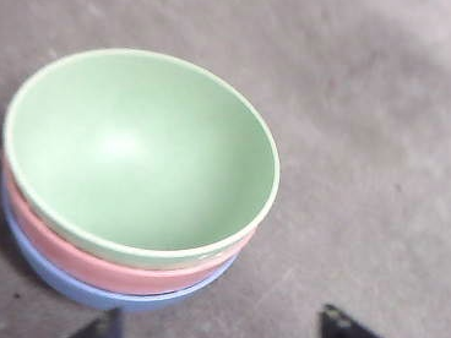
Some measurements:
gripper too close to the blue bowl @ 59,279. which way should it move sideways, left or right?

right

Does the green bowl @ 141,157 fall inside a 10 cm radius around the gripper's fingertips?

no

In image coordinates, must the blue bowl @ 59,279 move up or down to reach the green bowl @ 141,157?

up

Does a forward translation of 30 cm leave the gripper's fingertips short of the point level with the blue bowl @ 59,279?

no

